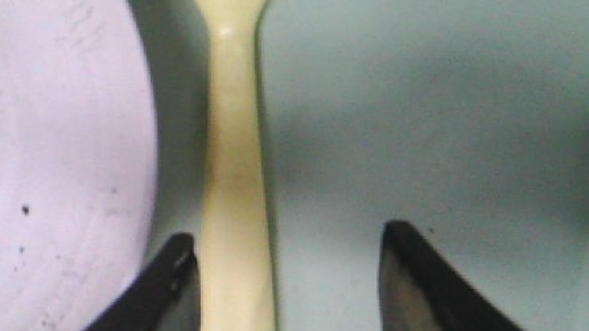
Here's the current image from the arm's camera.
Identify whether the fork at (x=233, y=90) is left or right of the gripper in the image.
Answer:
Left.
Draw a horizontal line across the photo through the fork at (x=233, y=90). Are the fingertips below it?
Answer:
Yes.
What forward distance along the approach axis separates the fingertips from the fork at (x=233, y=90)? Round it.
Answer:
3 in.
